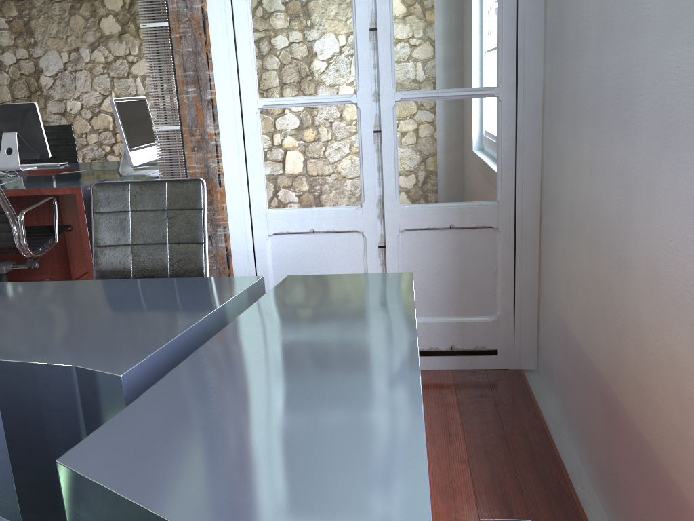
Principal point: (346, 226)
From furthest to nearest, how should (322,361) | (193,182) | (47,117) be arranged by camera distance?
(47,117) → (193,182) → (322,361)

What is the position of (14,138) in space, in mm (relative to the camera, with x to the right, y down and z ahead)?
(-2433, -645, 4392)

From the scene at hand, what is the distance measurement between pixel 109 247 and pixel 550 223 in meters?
1.64

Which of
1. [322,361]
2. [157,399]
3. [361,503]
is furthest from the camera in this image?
[322,361]

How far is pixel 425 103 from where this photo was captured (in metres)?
2.36

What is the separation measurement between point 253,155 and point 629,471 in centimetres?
170

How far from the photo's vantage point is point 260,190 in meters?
2.48

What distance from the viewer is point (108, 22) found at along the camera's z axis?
208 inches

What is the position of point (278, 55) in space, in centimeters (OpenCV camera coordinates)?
(-27, -67, 236)

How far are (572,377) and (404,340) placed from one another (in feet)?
3.20

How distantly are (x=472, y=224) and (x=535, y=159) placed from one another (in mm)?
353

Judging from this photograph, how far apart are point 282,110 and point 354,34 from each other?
41 cm

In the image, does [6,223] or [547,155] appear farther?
[6,223]

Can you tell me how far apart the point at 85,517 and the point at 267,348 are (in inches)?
19.3

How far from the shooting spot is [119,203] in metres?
2.20

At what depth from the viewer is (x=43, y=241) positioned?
3402 millimetres

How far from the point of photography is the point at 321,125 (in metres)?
2.41

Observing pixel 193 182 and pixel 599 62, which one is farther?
pixel 193 182

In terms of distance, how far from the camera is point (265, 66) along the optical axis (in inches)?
93.5

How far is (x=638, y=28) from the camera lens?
1381mm

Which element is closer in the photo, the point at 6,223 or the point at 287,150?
the point at 287,150

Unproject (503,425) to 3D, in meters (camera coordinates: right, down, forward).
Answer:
(0.56, 0.71, 2.16)

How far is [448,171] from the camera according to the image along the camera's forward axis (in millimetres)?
2411
